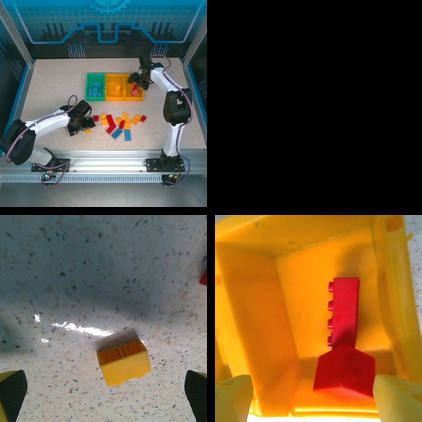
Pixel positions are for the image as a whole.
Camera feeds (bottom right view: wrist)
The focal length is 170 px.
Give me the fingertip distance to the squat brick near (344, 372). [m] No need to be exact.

Around 0.03 m to the squat brick near (344, 372).

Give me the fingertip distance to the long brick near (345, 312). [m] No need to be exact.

Around 0.07 m to the long brick near (345, 312).

